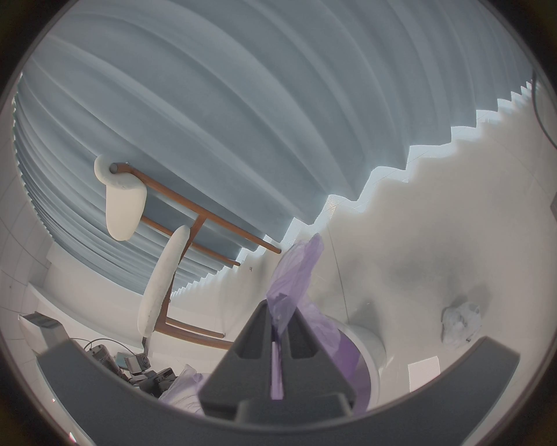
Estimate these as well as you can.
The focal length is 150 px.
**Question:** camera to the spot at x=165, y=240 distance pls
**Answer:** about 738 millimetres

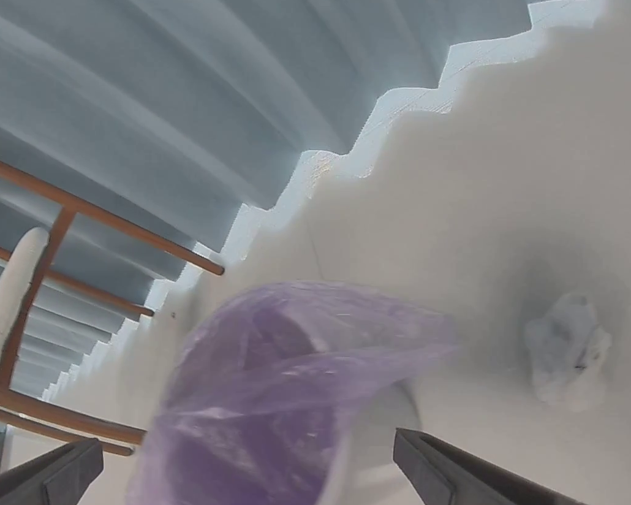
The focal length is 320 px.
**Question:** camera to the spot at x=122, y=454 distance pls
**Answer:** about 641 millimetres

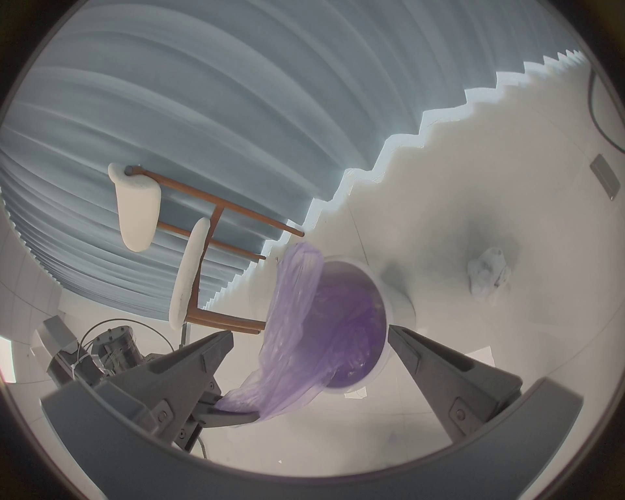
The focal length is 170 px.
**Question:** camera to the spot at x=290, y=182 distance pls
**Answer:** about 666 millimetres

